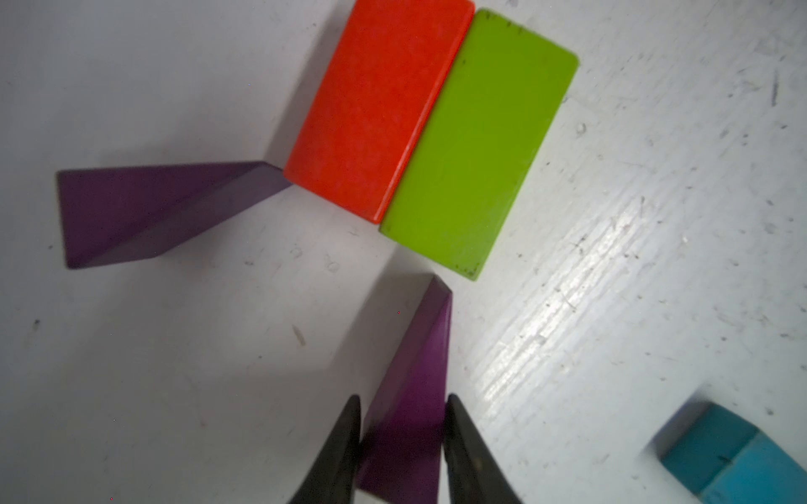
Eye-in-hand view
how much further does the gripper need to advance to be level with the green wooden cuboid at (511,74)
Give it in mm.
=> 21 millimeters
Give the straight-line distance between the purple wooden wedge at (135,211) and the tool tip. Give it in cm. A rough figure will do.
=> 10 centimeters
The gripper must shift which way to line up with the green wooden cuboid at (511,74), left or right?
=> right
